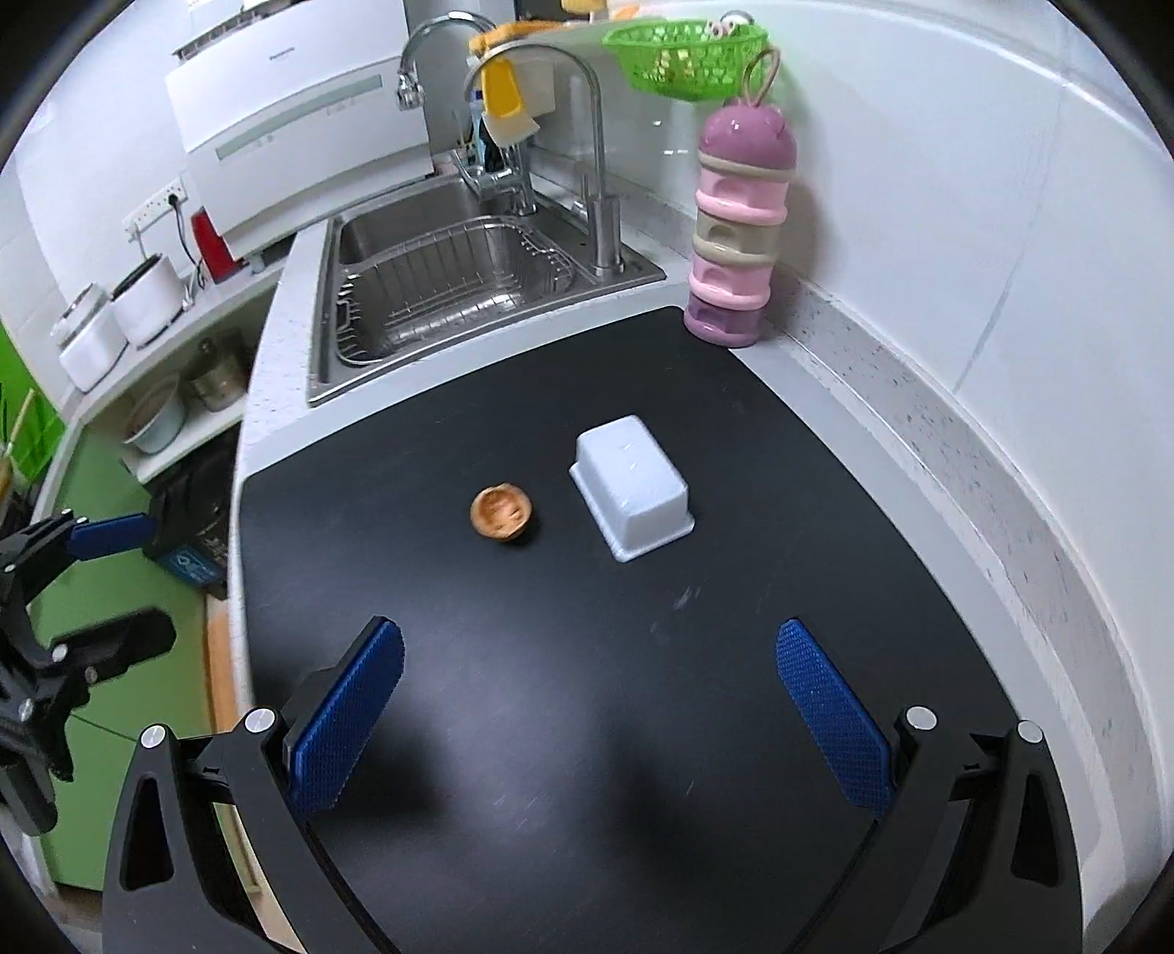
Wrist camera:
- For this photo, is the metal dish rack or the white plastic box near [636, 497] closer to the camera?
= white plastic box
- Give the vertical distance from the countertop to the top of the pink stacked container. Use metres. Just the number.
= 0.199
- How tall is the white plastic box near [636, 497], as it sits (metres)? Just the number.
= 0.037
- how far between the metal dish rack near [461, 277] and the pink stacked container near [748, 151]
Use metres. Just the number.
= 0.550
